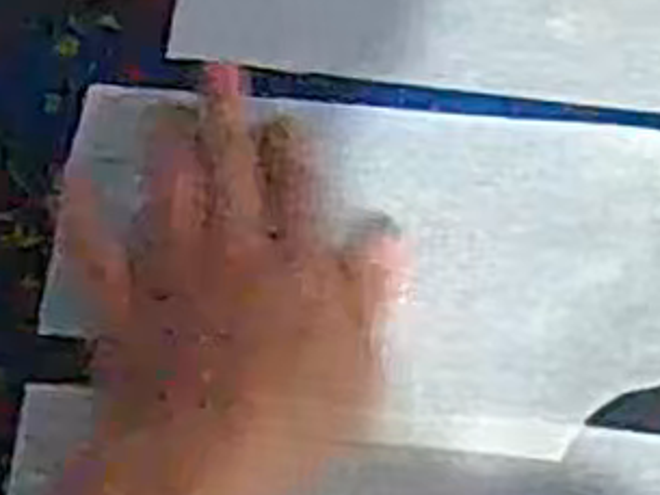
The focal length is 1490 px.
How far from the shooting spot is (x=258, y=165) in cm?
54.9

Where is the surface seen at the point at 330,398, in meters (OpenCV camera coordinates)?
(0.000, 0.053, 0.522)

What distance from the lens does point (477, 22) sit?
599 mm

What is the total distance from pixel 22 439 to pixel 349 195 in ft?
0.473

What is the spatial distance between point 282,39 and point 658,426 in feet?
0.687

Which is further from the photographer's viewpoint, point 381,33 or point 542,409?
point 381,33

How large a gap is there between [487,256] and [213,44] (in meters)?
0.138

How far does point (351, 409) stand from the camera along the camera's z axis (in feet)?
1.710

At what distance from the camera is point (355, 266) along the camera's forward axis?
54.3cm

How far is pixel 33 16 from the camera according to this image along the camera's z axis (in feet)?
1.970

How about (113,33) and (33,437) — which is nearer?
(33,437)

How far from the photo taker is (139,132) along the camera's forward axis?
1.853ft

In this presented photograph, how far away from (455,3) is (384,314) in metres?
0.144

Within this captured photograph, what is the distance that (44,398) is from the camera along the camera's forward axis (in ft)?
1.703

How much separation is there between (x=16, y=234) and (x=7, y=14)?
0.102 metres

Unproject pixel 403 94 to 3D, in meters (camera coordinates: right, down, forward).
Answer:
(0.029, -0.060, 0.581)

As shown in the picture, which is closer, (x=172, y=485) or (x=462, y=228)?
(x=172, y=485)

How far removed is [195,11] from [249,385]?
0.164 meters

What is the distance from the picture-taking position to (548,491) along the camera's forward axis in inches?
20.29

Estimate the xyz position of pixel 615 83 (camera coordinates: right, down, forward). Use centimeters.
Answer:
(11.5, -6.6, 59.3)

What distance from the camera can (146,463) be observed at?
0.498m
